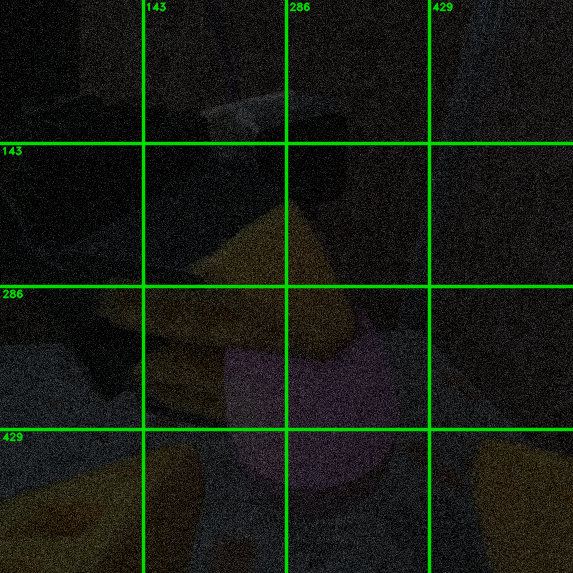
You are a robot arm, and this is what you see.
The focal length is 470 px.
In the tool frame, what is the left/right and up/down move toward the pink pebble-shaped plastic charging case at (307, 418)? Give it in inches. left: 0.3 inches, up: 0.1 inches
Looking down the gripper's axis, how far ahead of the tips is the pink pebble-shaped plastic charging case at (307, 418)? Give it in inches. 0.4 inches
